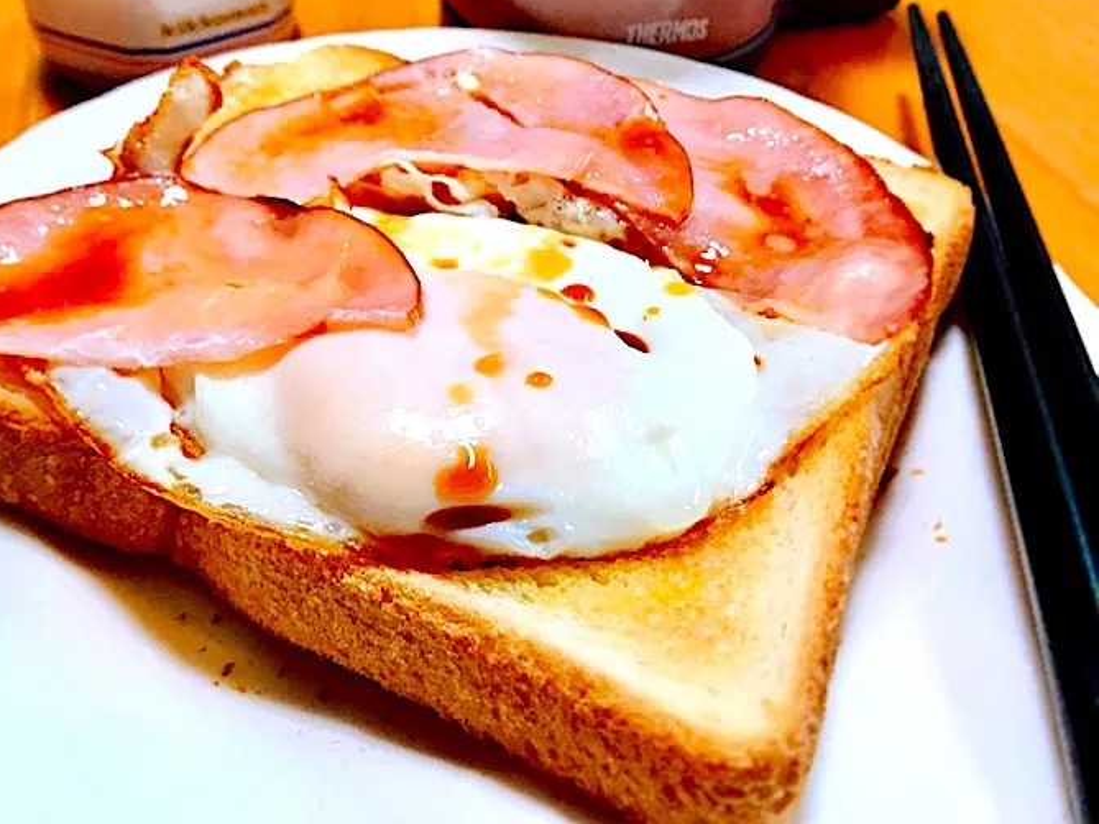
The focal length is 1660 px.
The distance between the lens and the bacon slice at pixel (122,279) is 22.3 centimeters.
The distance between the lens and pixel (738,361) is 21.2 centimeters.
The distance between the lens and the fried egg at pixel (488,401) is 20.2 centimeters.
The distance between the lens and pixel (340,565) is 20.1 centimeters.
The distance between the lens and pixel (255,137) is 25.0 centimeters.
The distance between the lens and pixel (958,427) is 22.5 centimeters.
